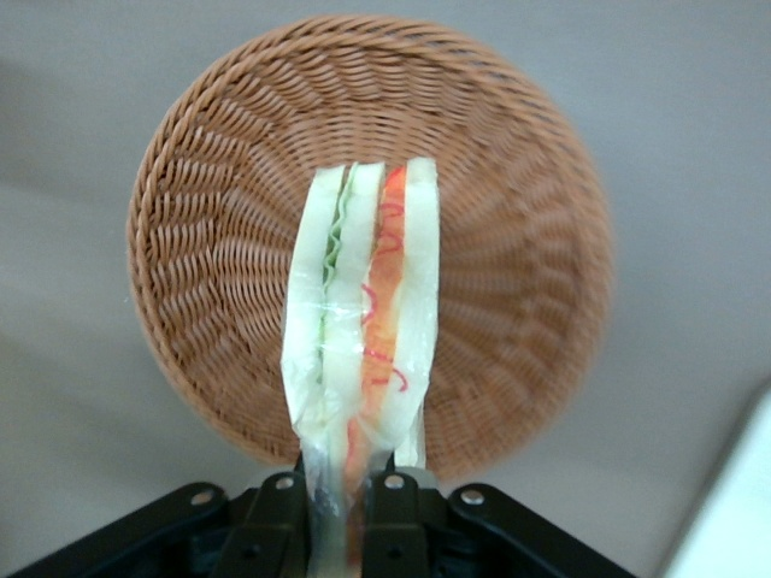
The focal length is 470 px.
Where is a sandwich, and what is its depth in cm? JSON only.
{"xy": [360, 349], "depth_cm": 13.5}
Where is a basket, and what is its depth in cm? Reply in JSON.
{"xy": [506, 240], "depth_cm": 30.5}
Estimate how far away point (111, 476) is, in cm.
41.1
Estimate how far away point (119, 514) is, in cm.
42.3
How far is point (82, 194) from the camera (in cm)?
34.1
